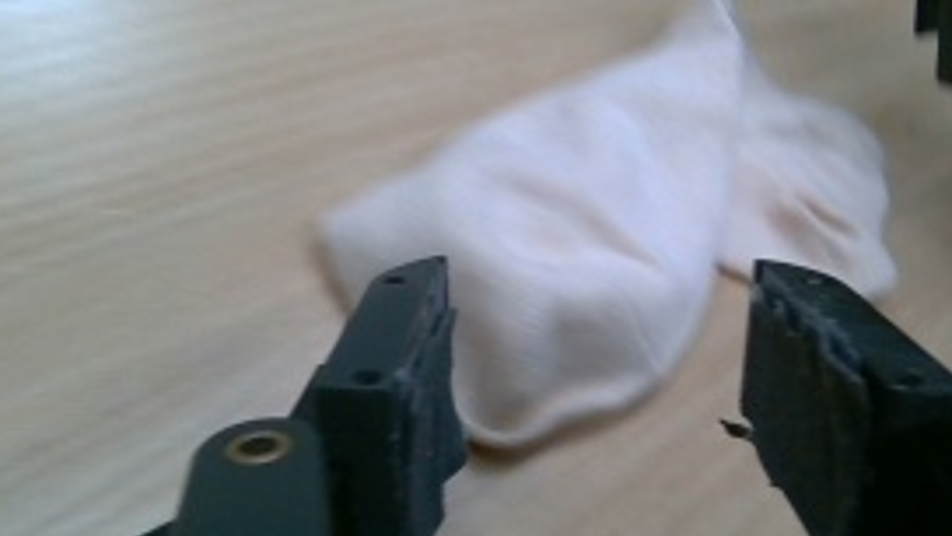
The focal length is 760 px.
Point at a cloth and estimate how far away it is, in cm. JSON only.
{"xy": [663, 173], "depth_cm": 14.8}
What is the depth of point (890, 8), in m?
0.29
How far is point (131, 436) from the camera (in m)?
0.11
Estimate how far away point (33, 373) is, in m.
0.11
